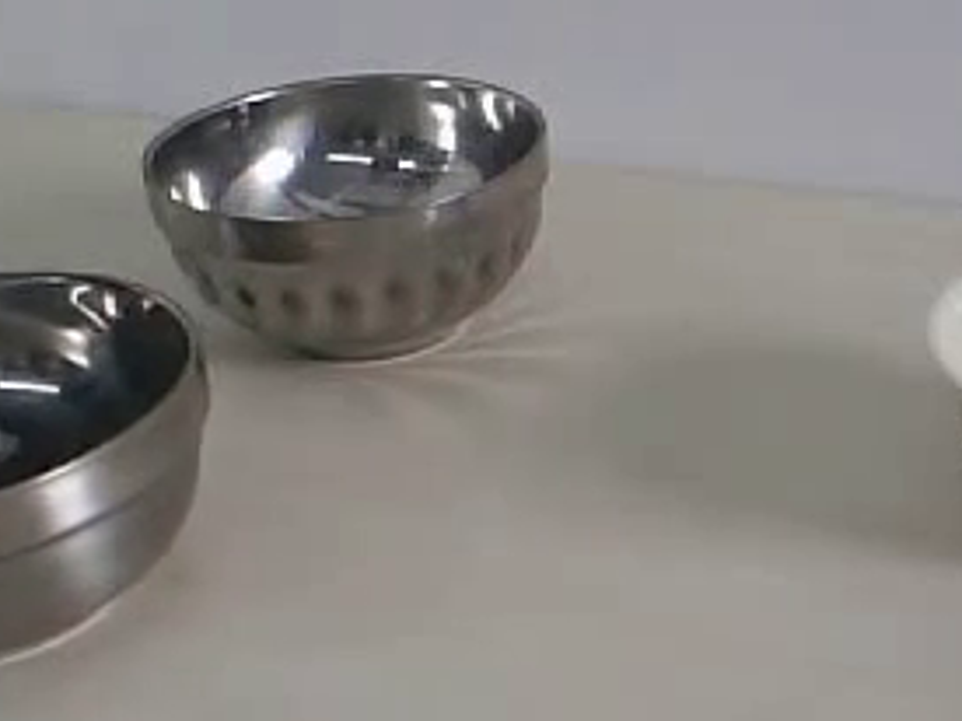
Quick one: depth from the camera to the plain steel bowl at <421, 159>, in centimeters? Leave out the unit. 62.0
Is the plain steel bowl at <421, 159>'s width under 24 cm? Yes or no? Yes.
